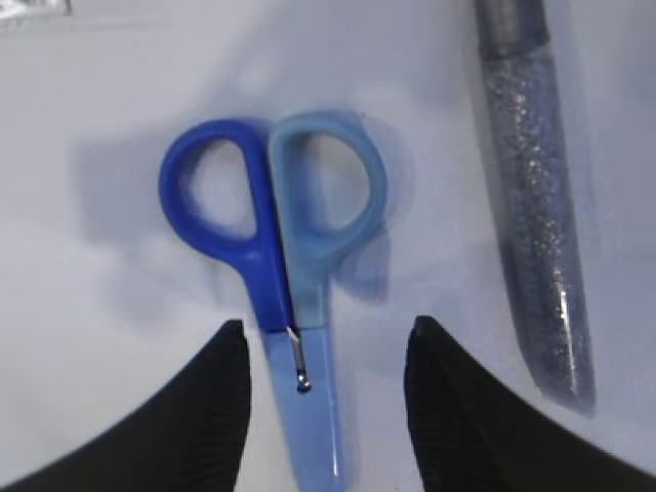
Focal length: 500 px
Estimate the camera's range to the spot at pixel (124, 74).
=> 4.5 in.
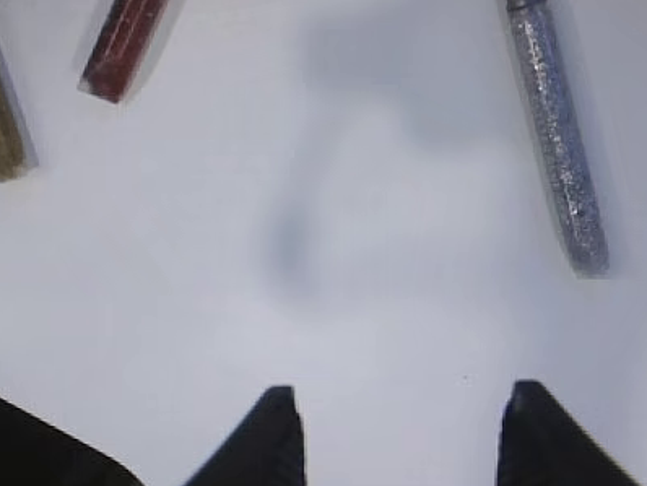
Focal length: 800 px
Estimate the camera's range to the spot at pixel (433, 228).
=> 11.4 in.
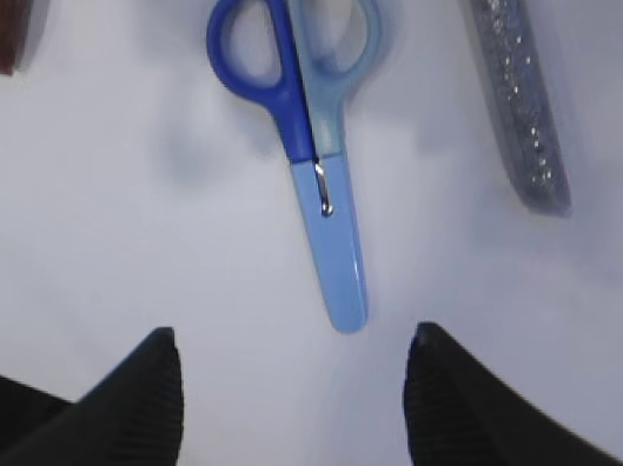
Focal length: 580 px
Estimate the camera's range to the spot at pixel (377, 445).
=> 9.6 in.
